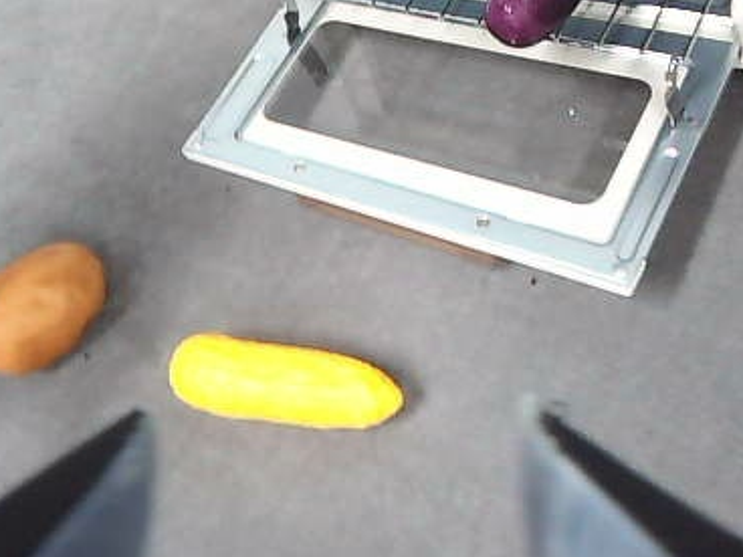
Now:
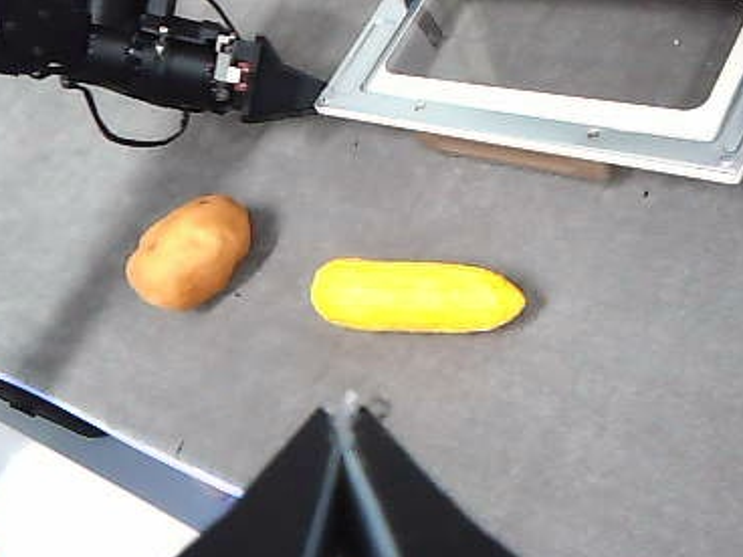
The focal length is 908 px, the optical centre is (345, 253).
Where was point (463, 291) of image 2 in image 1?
[337, 387]
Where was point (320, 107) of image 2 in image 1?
[189, 153]
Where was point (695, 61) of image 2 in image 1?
[591, 137]
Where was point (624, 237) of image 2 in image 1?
[509, 328]
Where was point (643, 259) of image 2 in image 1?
[527, 356]
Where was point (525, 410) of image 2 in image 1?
[397, 520]
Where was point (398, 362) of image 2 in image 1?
[263, 452]
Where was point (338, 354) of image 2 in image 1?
[197, 437]
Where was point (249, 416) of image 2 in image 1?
hidden
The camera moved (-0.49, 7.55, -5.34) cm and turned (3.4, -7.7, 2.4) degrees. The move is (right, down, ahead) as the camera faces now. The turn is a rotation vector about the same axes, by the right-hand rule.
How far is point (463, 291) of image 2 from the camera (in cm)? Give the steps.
Same point in image 1: (337, 387)
Lens distortion: small
Without the rotation = (337, 387) rotated by (-3.4, 7.7, -2.4) degrees = (467, 442)
Parallax in y = 442 - 291 = 151 px
Pixels from centre = 442 - 253 = 189 px
Depth = (focal length * move down - pixels from centre * move ahead) / parallax = (908 * 7.55 - 189 * (-5.34)) / 151 = (6855.4 - (-1009.26)) / 151 = 7864.66 / 151 = 52.1 cm
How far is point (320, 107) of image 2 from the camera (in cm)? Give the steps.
Same point in image 1: (189, 153)
Lens distortion: small
Without the rotation = (189, 153) rotated by (-3.4, 7.7, -2.4) degrees = (310, 212)
Parallax in y = 212 - 107 = 105 px
Pixels from centre = 212 - 253 = -41 px
Depth = (focal length * move down - pixels from centre * move ahead) / parallax = (908 * 7.55 - (-41) * (-5.34)) / 105 = (6855.4 - 218.94) / 105 = 6636.46 / 105 = 63.2 cm
